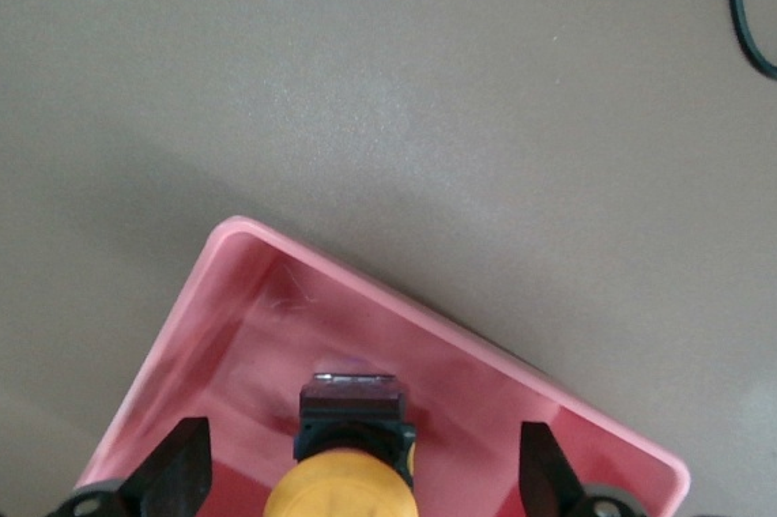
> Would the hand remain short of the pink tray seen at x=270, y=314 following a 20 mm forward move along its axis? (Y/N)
Y
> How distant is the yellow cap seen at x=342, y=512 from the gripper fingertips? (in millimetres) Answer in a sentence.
The separation between the fingertips and the yellow cap seen at x=342, y=512 measures 38 mm.
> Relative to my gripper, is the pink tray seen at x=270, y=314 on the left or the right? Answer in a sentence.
The pink tray seen at x=270, y=314 lies to the gripper's left.
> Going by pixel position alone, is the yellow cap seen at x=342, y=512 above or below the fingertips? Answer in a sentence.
The yellow cap seen at x=342, y=512 appears below the fingertips in the photo.
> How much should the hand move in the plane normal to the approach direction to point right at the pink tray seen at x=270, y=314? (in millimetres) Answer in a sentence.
To line the gripper up with the pink tray seen at x=270, y=314 in its own frame, it should move 40 mm left and 28 mm up.
